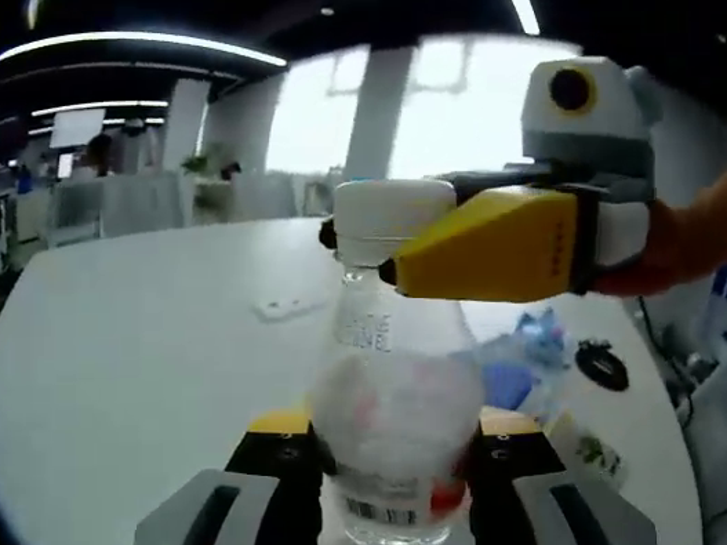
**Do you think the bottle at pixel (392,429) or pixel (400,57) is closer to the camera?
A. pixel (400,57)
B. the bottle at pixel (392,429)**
B

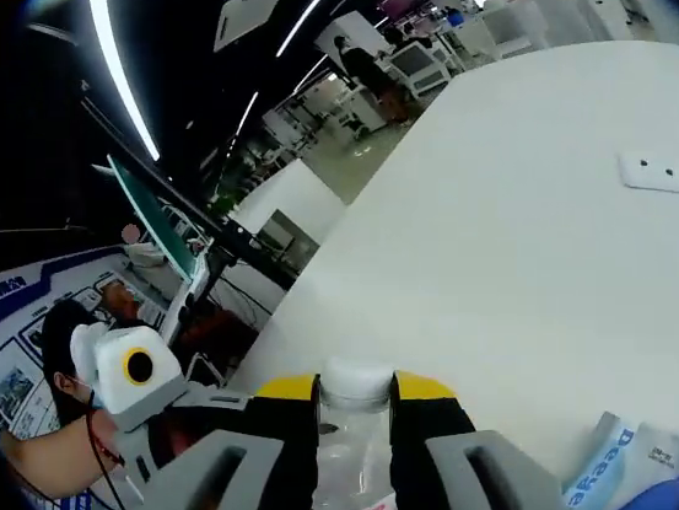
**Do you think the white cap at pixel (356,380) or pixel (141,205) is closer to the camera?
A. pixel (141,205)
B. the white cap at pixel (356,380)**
B

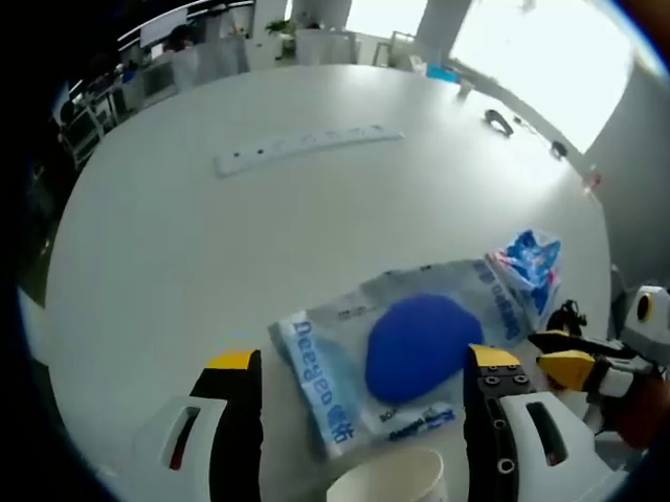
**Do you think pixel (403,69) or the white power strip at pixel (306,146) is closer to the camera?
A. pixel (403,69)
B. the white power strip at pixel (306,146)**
B

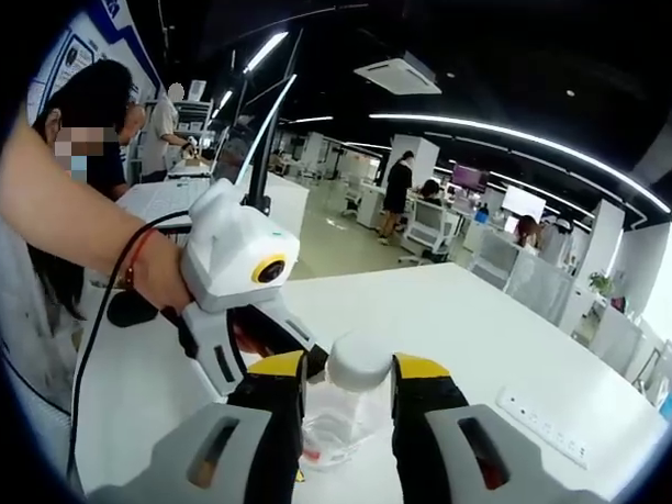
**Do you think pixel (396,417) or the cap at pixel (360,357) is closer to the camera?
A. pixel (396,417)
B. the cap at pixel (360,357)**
A

